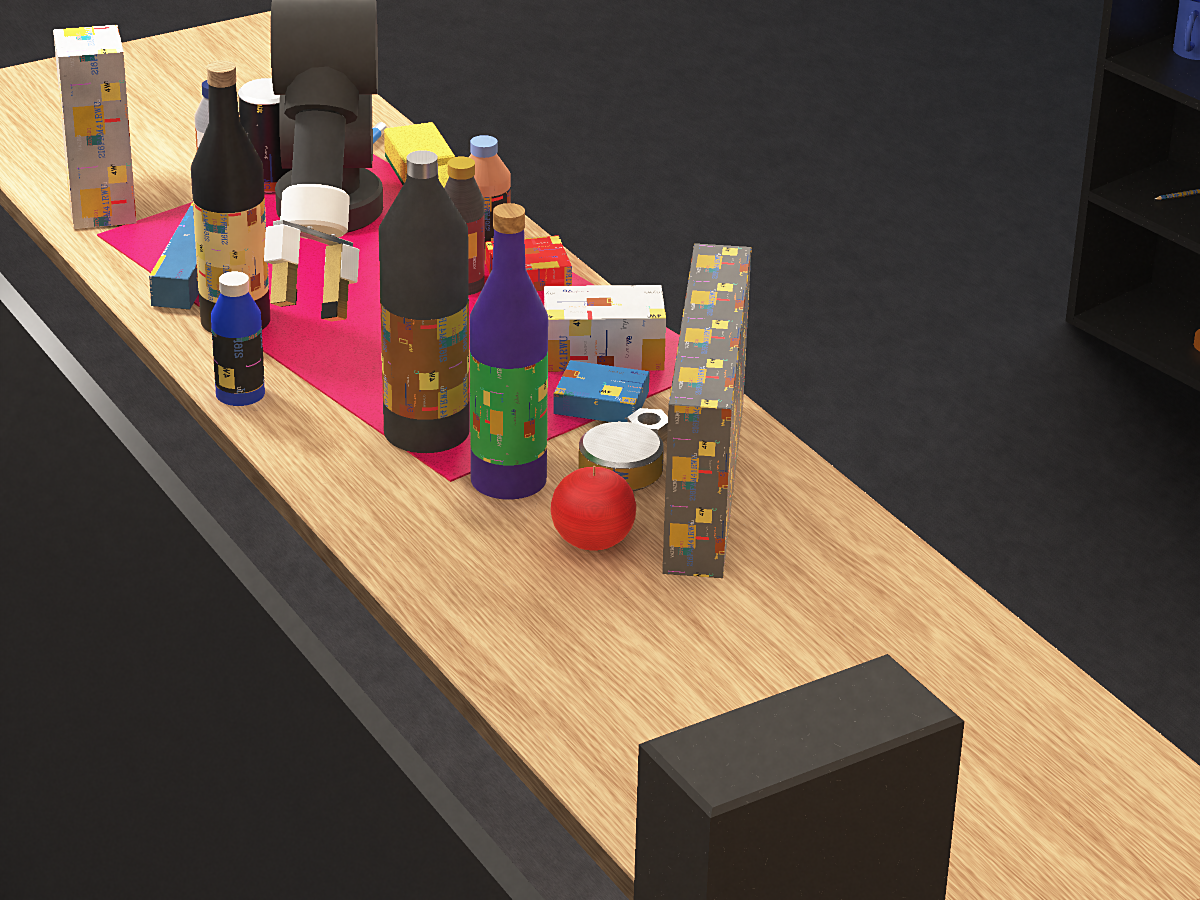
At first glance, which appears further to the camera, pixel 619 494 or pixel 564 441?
pixel 564 441

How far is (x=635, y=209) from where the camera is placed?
503.5 cm

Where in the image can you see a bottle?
[508,370]

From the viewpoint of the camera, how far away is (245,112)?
3.318 meters

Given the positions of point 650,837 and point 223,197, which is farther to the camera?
point 223,197

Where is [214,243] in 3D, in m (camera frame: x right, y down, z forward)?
(-0.408, -0.219, 3.025)

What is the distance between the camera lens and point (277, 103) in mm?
3306

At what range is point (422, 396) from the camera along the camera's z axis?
2857mm

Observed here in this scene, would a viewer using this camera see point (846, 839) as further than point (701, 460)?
No

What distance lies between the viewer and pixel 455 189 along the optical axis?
3.110 m

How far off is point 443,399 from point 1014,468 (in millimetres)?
1673

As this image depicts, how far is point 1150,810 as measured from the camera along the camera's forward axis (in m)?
2.438

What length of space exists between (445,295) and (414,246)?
0.208 feet

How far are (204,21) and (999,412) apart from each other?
202.2 centimetres

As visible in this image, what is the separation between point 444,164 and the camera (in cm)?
338.2

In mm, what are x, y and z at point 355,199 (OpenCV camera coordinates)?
(-281, -288, 3285)

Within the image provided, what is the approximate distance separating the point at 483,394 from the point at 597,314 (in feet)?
0.915

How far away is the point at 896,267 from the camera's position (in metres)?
4.872
